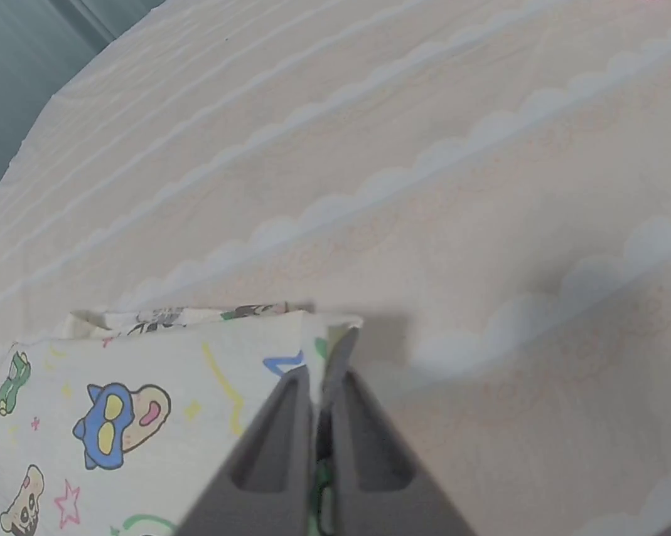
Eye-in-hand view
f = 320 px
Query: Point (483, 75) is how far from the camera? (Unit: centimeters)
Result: 14.4
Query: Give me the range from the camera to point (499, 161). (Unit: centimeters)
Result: 12.6
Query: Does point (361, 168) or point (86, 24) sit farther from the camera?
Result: point (86, 24)
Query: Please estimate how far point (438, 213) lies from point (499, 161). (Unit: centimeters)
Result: 3.6
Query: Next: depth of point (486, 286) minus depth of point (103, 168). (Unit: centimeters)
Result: -17.4
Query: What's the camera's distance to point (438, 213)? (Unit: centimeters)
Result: 12.9
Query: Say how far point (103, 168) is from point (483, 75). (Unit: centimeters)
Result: 35.7
